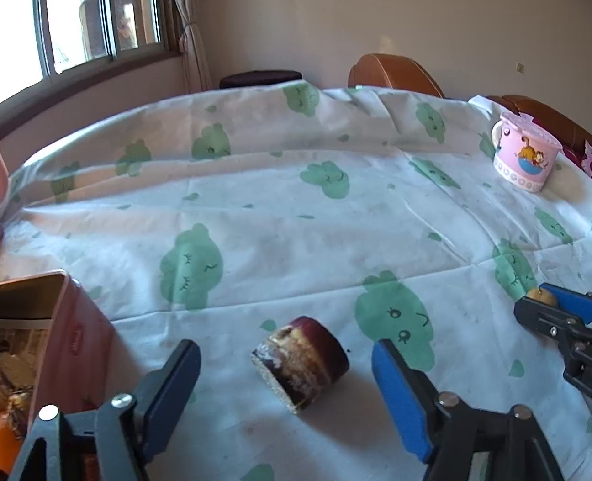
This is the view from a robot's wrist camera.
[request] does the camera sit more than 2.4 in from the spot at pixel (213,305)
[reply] yep
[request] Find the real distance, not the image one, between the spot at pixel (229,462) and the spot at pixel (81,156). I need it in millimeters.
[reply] 353 mm
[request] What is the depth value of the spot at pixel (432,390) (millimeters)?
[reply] 71 mm
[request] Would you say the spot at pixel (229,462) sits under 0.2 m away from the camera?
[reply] yep
